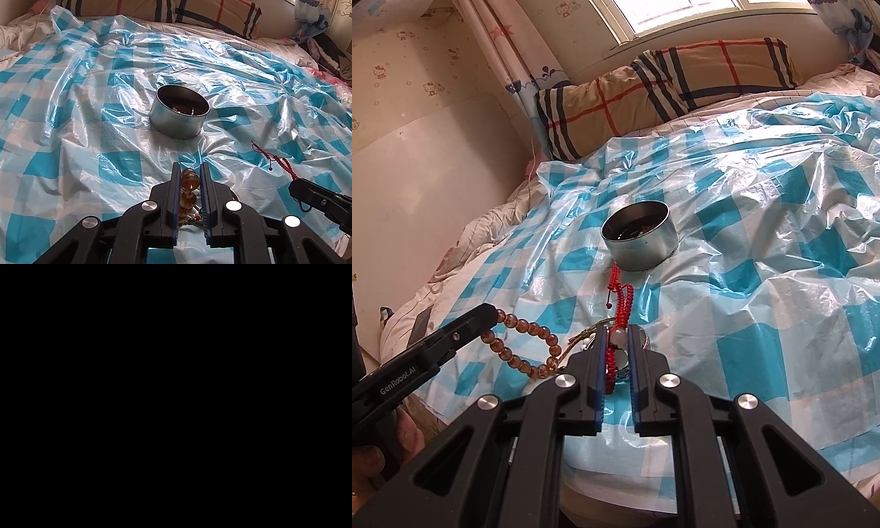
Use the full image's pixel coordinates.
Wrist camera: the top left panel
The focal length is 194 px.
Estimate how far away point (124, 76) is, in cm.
40.7
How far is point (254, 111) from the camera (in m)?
0.381
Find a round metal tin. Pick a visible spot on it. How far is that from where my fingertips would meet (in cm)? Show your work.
Where the fingertips would meet: at (186, 170), depth ≈ 13.1 cm
Round metal tin: at (179, 116), depth ≈ 29.9 cm
Ahead = object depth - fingertip depth = 29.9 - 13.1 = 16.8 cm
Right of the fingertips ≈ -1.1 cm
Down from the fingertips ≈ -3.9 cm
Distance = √(ahead² + right² + down²) = √(16.8² + (-1.1)² + (-3.9)²) = 17.3 cm
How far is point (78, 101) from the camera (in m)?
0.303
